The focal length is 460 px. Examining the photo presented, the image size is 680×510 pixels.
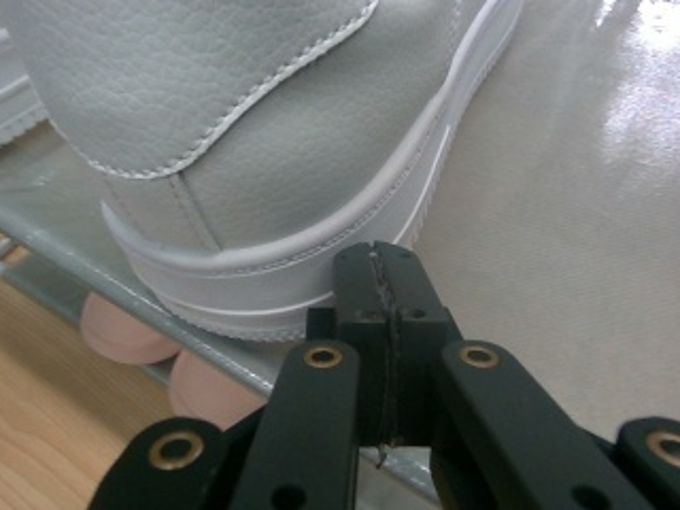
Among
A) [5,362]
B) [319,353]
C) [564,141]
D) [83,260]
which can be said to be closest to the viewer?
[319,353]

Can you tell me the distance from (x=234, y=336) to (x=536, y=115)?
0.469 feet

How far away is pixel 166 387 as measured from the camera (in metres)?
0.32

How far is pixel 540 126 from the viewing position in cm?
17.9

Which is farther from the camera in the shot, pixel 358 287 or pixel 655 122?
pixel 655 122

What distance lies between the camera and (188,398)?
0.919ft

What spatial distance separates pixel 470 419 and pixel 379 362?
2.1 cm

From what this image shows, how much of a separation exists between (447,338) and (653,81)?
0.17 m

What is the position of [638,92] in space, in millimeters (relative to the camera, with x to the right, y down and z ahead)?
(118, -64, 184)

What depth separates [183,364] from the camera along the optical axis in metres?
0.29

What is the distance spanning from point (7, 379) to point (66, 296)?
0.07 meters

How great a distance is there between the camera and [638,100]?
181 mm

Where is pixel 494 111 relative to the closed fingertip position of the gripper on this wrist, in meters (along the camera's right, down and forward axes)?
(0.055, -0.064, 0.074)

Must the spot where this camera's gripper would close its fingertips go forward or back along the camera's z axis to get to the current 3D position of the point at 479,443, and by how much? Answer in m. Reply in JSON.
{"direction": "back", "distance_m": 0.054}

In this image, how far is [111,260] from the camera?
14.7 centimetres

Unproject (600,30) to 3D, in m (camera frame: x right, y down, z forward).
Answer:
(0.116, -0.100, 0.207)

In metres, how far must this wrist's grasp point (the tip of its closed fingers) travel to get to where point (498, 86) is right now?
0.13

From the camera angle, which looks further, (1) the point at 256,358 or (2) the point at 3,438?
(2) the point at 3,438

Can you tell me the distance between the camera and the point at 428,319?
7.8 centimetres

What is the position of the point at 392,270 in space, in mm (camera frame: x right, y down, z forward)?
(11, 3, 94)

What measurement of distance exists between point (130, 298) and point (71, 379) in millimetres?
238

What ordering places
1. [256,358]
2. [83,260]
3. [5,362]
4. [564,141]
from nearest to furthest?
[256,358] < [83,260] < [564,141] < [5,362]

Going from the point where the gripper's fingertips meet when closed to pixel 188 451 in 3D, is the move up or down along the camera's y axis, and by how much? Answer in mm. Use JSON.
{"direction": "down", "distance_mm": 19}

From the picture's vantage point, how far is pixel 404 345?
78mm

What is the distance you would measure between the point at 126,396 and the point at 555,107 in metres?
0.31

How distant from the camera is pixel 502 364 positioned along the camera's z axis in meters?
0.07

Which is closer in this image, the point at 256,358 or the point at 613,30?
the point at 256,358
